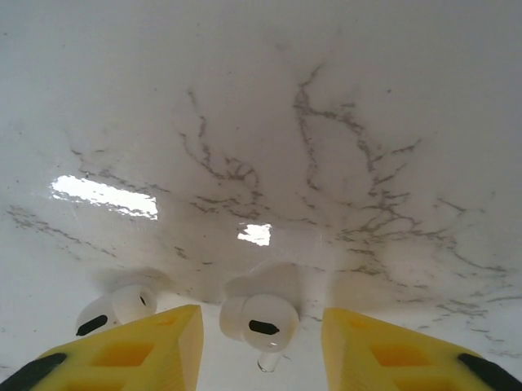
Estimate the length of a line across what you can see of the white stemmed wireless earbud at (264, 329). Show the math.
Real size ≈ 2.2 cm
Edge pixels: (223, 305), (289, 344)
Apparent size = √((289 − 223)² + (344 − 305)²) = 77 px
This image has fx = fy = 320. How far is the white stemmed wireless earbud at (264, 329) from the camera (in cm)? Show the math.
Depth = focal length × real size ÷ apparent size = 320 × 2.2 ÷ 77 = 9.1 cm
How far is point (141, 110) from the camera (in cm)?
7.1
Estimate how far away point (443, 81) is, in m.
0.065
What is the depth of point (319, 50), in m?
0.063
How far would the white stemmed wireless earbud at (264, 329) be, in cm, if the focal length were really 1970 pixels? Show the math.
Depth = focal length × real size ÷ apparent size = 1970 × 2.2 ÷ 77 = 56.3 cm
